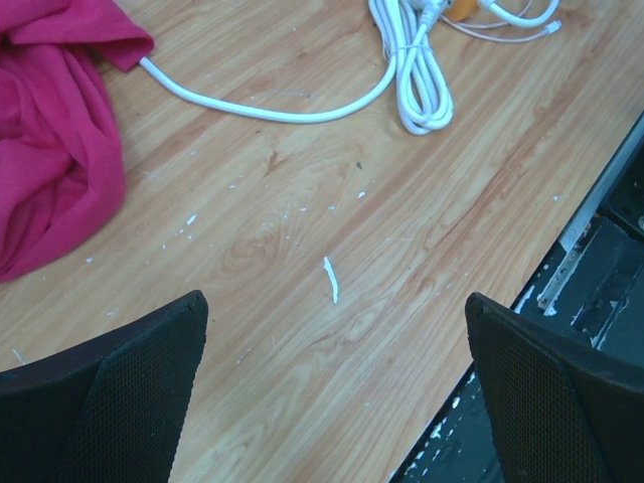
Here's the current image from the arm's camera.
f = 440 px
depth at the surface at (333, 185): 332 millimeters.
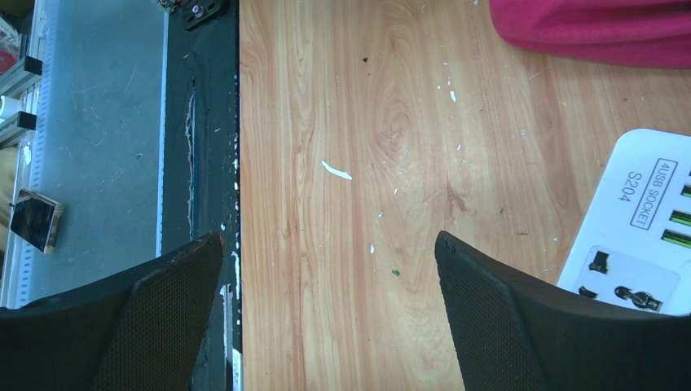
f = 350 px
depth at the surface at (244, 344): 315 millimeters.
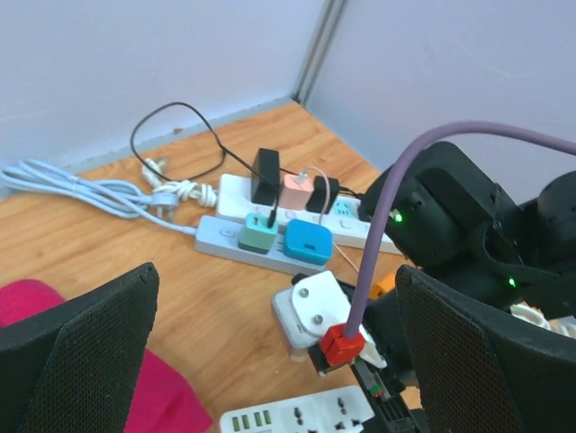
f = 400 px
depth at the surface at (444, 417): 104 millimeters.
